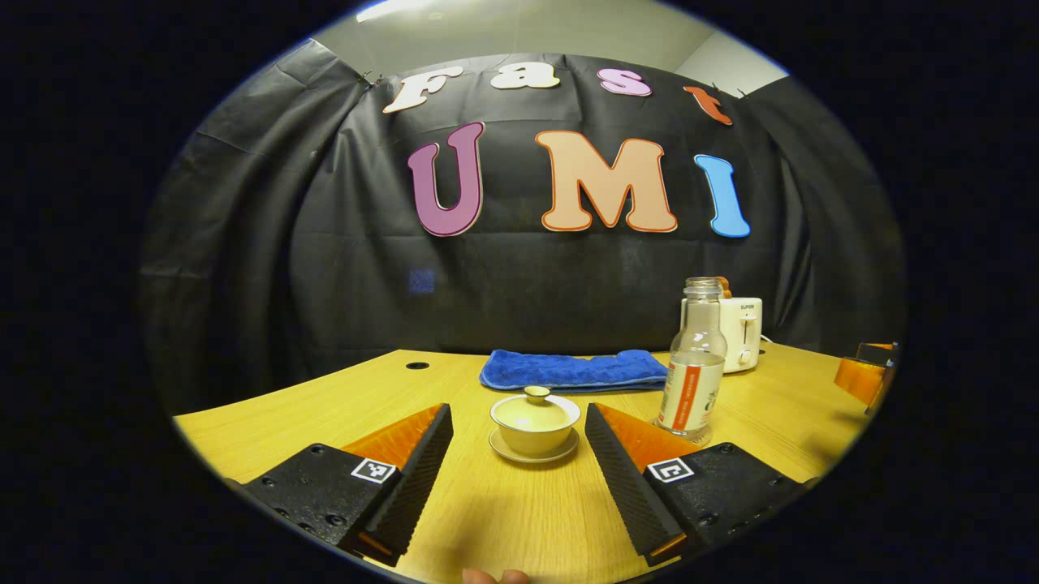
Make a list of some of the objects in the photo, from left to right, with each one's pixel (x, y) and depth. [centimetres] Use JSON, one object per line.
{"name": "colorful letter", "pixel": [438, 221], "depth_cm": 60.1}
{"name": "colorful letter", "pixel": [575, 164], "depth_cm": 52.5}
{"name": "blue towel", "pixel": [632, 369], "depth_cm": 38.5}
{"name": "clear glass bottle", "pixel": [698, 350], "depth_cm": 19.3}
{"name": "colorful letter", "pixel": [728, 221], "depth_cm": 50.3}

